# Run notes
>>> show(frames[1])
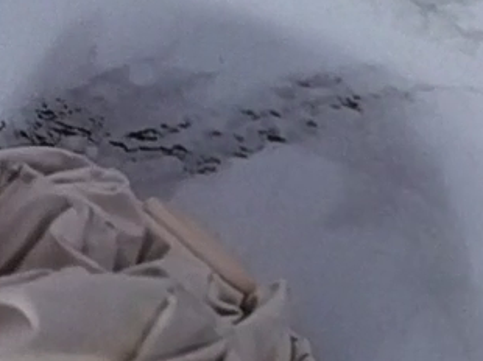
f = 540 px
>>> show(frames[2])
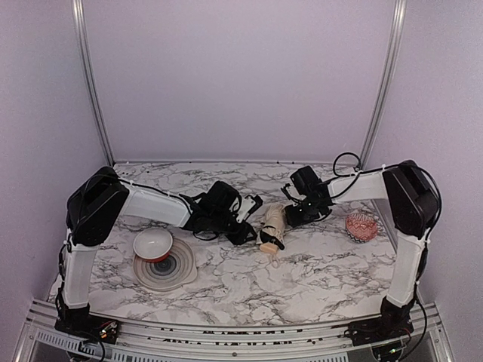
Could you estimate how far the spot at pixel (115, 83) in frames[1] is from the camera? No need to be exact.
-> 4 inches
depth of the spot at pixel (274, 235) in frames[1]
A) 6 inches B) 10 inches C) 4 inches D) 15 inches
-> C
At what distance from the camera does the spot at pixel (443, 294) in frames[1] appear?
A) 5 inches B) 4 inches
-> B
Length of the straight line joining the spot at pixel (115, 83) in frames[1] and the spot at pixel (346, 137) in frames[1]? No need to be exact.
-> 2 inches
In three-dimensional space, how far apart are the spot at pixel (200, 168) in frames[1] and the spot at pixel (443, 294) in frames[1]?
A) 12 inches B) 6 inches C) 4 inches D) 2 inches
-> D
